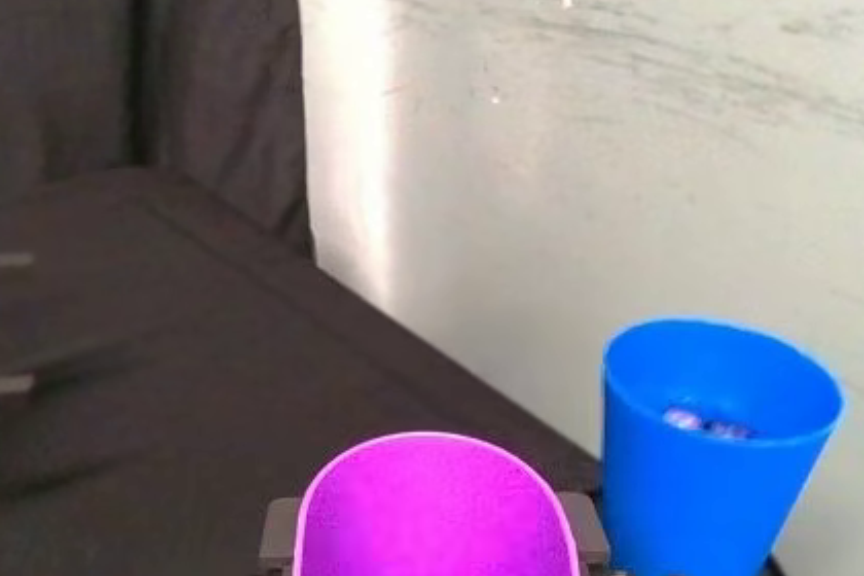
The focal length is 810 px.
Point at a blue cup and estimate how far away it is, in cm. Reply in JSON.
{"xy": [749, 408], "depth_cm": 25.1}
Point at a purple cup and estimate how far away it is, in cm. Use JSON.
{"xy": [435, 542], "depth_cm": 17.1}
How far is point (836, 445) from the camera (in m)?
0.626
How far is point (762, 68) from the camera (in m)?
0.594
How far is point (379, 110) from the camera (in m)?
1.030
